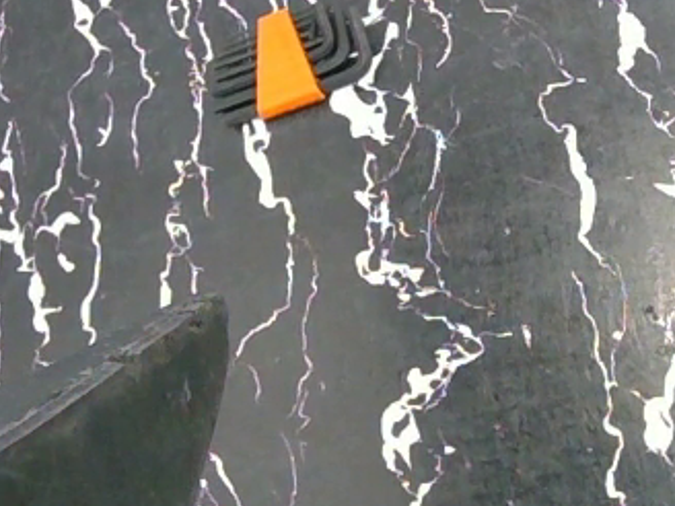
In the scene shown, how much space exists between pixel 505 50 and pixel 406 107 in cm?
5.2

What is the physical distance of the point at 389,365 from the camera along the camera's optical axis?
383 millimetres

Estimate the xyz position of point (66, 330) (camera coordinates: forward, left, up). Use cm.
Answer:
(45.3, 12.5, -3.6)

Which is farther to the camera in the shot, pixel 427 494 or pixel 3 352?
pixel 3 352

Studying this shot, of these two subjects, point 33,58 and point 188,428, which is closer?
point 188,428

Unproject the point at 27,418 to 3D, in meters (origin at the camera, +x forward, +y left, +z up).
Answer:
(0.100, 0.031, -0.017)

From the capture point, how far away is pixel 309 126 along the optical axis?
1.381 feet

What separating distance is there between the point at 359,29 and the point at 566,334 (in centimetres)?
17.4

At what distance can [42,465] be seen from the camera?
3.86 inches

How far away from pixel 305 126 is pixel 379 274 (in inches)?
3.20

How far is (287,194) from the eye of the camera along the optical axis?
41.9 cm

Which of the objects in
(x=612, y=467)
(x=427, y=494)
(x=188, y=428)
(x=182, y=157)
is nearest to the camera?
(x=188, y=428)

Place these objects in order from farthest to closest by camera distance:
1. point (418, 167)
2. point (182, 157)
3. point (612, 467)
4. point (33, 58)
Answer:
1. point (33, 58)
2. point (182, 157)
3. point (418, 167)
4. point (612, 467)

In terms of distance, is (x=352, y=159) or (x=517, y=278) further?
(x=352, y=159)

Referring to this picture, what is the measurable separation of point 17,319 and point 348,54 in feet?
0.677

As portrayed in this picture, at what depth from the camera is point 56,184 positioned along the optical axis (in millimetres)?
472

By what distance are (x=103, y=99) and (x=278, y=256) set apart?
13.3 centimetres

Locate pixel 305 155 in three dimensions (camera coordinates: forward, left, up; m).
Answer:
(0.419, 0.013, 0.045)

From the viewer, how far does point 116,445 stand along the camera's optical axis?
0.115m

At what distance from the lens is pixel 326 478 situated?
0.385 meters

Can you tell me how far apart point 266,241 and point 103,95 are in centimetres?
12.5

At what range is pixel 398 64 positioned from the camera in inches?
16.09

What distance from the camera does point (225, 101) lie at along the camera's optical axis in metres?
0.441
